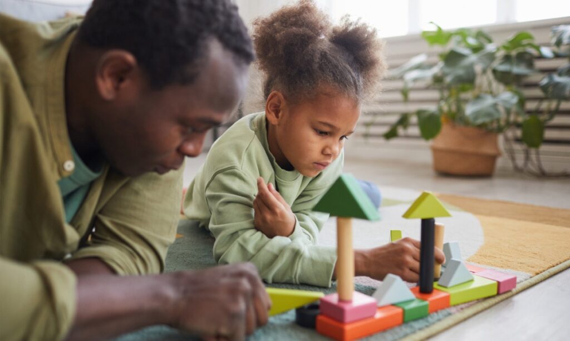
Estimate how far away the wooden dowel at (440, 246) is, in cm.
95.8
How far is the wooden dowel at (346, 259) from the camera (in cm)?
73.2
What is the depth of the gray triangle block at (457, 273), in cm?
90.7
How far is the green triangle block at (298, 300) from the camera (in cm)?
80.8
